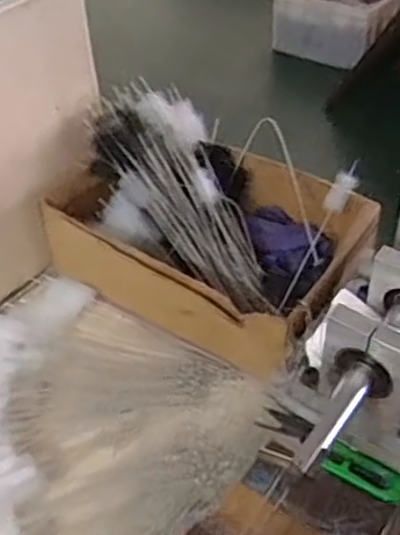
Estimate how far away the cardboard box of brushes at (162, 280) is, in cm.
66.8
